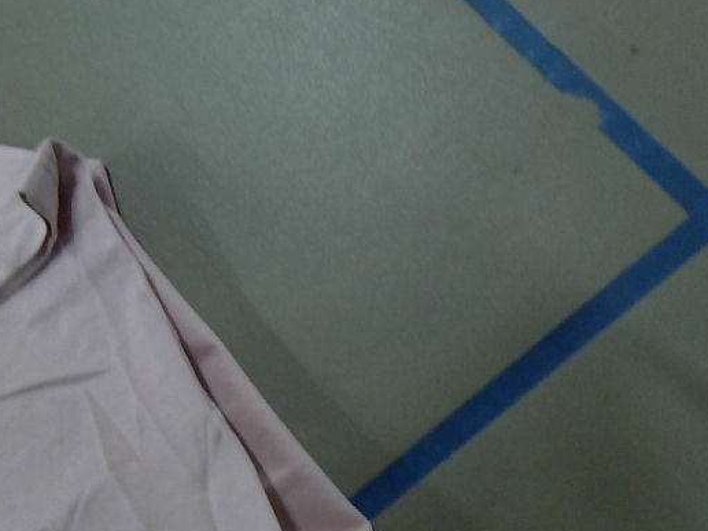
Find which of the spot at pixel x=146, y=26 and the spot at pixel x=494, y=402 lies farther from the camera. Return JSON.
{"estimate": "spot at pixel x=146, y=26"}

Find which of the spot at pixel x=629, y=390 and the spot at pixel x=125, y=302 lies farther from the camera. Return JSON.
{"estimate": "spot at pixel x=125, y=302"}

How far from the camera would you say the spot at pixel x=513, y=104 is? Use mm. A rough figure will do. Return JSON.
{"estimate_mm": 218}

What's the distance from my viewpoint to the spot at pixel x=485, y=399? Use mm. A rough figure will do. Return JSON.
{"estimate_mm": 204}

